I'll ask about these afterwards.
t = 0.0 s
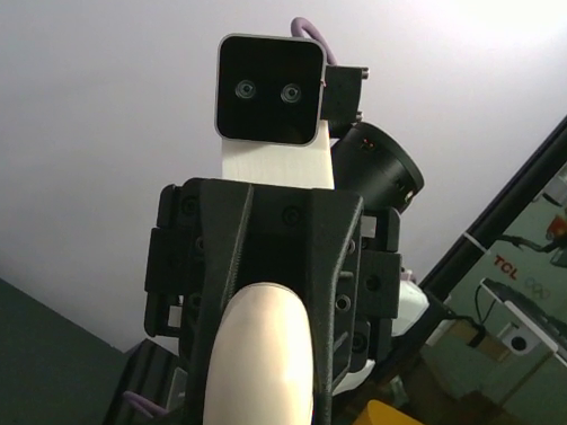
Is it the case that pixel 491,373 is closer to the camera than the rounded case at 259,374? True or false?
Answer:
false
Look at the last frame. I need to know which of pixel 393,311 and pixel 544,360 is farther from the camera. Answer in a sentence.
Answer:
That's pixel 544,360.
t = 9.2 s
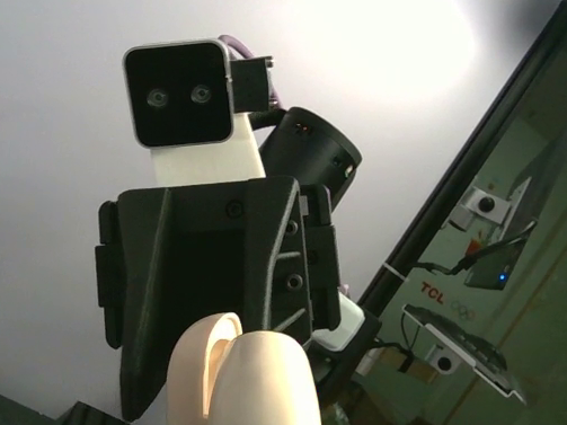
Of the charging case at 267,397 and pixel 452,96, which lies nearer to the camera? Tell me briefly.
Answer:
Should be the charging case at 267,397.
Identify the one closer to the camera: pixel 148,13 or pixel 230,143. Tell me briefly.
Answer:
Going with pixel 230,143.
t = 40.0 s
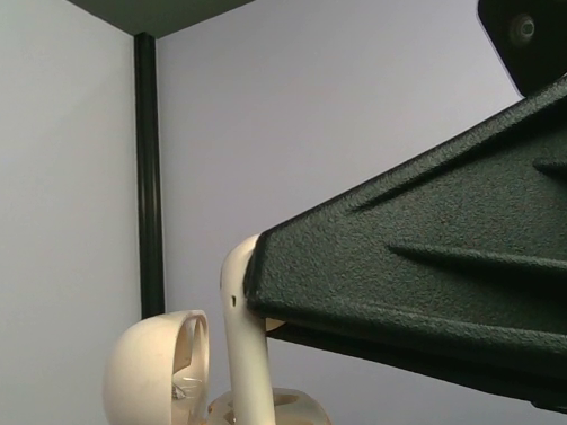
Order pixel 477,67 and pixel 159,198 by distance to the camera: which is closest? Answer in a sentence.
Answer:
The nearer one is pixel 477,67.
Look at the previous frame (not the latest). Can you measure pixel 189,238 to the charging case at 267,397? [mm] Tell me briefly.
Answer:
Close to 86 mm.
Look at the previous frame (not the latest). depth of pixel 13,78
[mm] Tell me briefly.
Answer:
Roughly 590 mm from the viewpoint.
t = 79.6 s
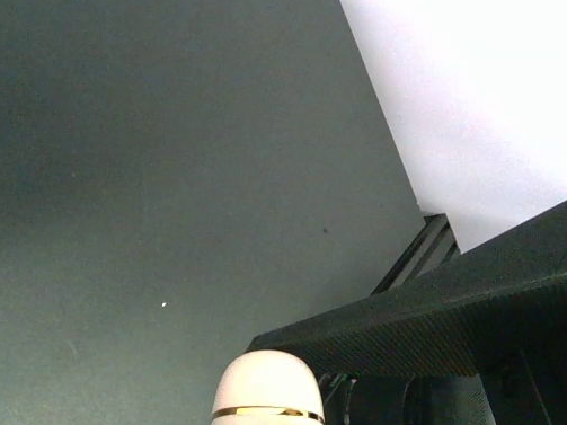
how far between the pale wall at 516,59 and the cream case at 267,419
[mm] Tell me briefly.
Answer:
approx 522 mm
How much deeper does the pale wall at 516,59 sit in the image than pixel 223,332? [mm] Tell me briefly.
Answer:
Roughly 164 mm.
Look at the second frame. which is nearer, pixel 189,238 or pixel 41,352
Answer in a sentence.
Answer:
Pixel 189,238 is the nearer one.
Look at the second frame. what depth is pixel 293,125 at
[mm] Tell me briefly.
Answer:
273 mm from the camera.
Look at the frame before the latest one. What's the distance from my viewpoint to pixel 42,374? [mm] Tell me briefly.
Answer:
About 640 mm from the camera.
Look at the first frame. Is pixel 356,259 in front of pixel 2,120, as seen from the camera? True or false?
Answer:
true
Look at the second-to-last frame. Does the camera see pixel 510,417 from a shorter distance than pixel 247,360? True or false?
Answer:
false
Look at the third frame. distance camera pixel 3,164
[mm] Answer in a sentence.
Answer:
It's about 628 mm away.
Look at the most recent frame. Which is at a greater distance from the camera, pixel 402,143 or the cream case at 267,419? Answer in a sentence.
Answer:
It's pixel 402,143.
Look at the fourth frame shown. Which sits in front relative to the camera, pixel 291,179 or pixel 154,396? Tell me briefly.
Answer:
Going with pixel 154,396.
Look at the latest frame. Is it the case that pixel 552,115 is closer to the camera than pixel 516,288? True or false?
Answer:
false
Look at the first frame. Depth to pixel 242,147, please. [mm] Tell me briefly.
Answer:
Maybe 198 mm.
